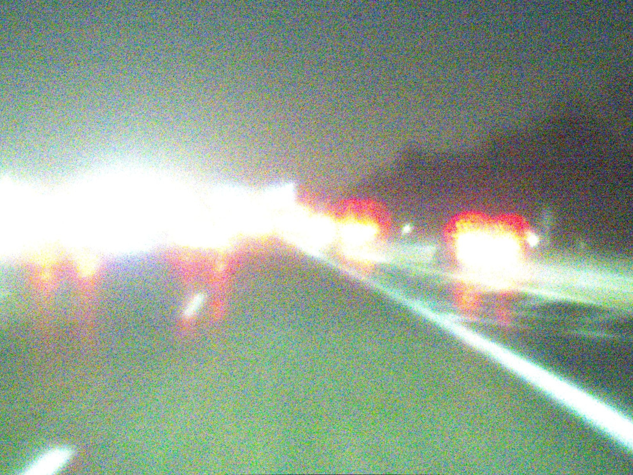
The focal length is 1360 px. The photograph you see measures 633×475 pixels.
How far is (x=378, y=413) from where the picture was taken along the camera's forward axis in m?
10.4

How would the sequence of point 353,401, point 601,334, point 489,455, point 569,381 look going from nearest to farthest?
point 489,455, point 353,401, point 569,381, point 601,334

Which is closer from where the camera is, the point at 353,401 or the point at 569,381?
the point at 353,401

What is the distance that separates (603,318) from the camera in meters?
21.6

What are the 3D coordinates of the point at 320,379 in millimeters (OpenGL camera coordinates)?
(39, -1338, -12897)

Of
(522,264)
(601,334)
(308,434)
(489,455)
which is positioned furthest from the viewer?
(522,264)

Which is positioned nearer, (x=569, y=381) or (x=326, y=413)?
(x=326, y=413)

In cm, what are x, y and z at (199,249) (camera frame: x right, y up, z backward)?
(-462, -45, -5359)

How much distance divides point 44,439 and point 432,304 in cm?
1495

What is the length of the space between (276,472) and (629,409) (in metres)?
3.41

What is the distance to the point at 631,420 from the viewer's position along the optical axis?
10.2m

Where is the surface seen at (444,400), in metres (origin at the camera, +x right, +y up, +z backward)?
(1.08, -1.37, -11.44)

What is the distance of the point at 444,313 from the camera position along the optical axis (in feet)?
70.9

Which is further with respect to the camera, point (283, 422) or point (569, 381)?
point (569, 381)

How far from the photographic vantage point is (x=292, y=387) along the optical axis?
12041 millimetres

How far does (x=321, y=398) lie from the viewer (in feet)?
37.9

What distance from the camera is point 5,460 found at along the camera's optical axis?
850 cm

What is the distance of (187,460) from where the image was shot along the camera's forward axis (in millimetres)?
8435

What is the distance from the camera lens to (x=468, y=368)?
13823mm

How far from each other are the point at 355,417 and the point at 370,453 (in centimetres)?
144

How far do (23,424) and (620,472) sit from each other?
14.0ft

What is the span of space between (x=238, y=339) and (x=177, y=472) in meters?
8.42

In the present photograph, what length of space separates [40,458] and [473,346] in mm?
8989
